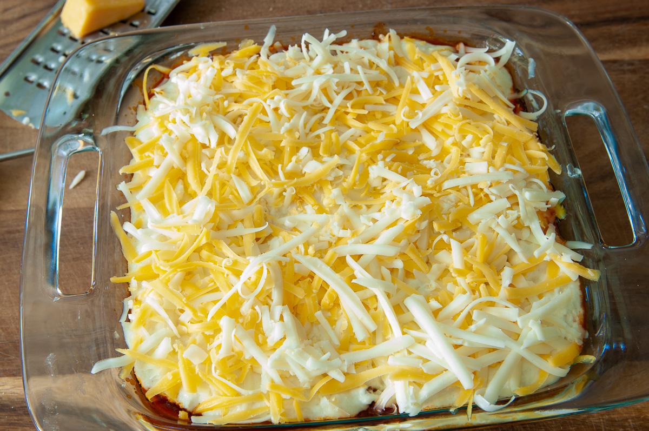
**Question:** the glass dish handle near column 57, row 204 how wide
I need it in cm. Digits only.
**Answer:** 2

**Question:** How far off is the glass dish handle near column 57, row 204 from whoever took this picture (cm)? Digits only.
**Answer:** 27

